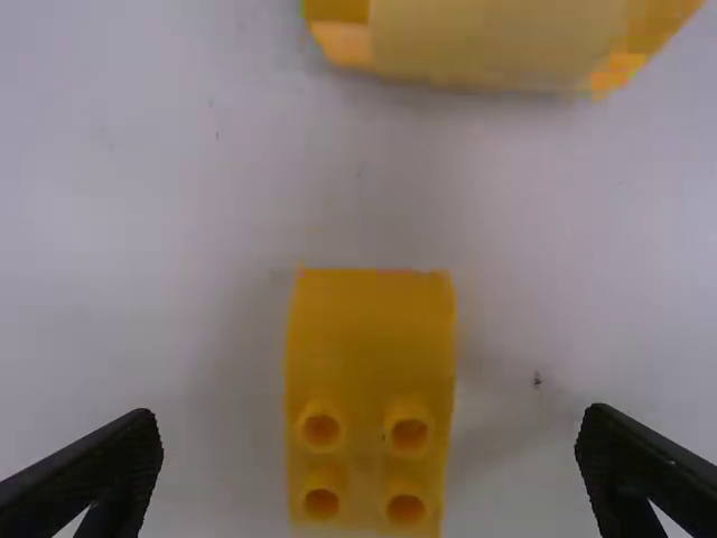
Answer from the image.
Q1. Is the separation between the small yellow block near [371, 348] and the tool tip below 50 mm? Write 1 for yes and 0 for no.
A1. 1

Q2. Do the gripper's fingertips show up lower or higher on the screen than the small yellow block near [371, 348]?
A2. lower

